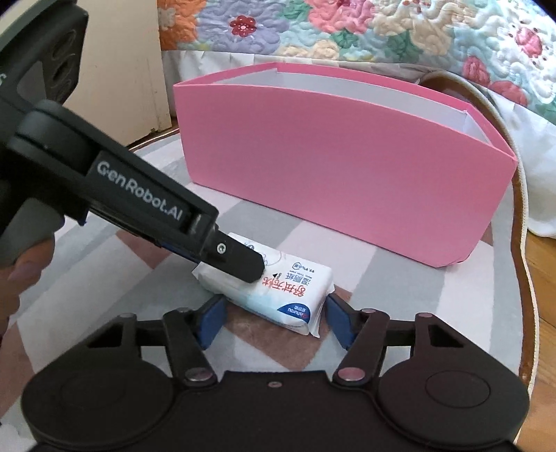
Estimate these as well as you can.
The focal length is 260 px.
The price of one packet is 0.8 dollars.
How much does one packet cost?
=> 0.8 dollars
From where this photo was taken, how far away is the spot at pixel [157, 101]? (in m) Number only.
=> 0.377
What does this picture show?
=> A black gripper reaches around a small white packet in front of an open pink box.
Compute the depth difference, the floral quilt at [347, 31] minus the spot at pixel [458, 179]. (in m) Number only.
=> 0.175
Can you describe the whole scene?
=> A black gripper is over a checked cloth, with a small white packet with printed labels between its parts. An open pink box stands behind the packet, and a colourful floral quilt is in the background. A few fingertips show at the left edge, and some wooden floor is visible at the right.
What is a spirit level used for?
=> It is used to check whether a surface is perfectly horizontal or vertical.
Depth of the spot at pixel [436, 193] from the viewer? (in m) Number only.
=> 0.143
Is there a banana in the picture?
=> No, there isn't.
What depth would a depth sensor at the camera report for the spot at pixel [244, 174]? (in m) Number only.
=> 0.222
